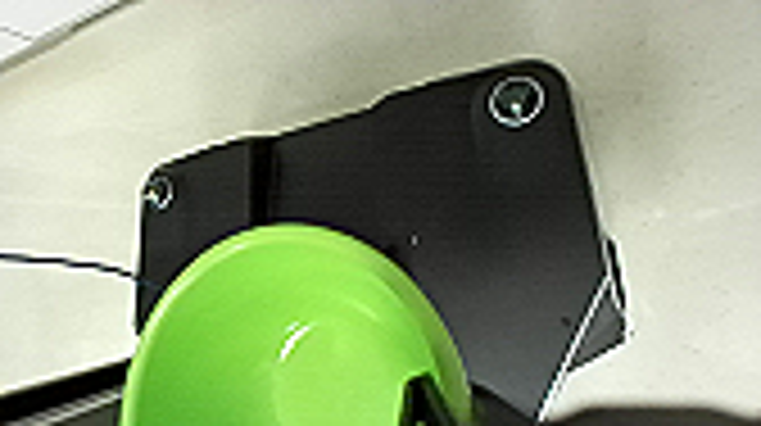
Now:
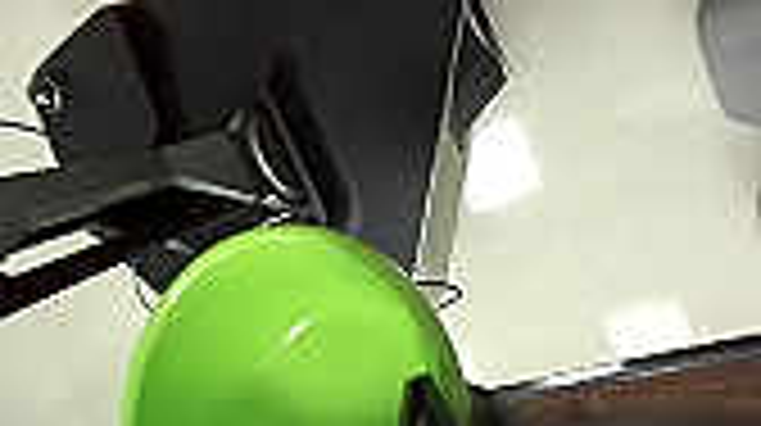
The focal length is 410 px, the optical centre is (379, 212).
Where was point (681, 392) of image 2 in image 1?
out of view
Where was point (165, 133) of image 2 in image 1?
hidden
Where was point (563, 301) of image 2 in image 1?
out of view
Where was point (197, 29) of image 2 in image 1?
[320, 185]
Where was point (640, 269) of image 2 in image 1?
out of view
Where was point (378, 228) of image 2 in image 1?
out of view
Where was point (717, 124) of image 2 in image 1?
out of view
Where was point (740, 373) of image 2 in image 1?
out of view
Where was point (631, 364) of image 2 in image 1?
out of view
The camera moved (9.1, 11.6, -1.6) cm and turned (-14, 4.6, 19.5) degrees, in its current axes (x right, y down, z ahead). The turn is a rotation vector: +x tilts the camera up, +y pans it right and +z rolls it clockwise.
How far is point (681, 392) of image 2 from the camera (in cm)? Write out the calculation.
Match in image 1: out of view, so can't triangulate
Depth by eye ≈ 72.6 cm
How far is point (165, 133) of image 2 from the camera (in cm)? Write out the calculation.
Match in image 1: hidden, so can't triangulate
Depth by eye ≈ 56.4 cm
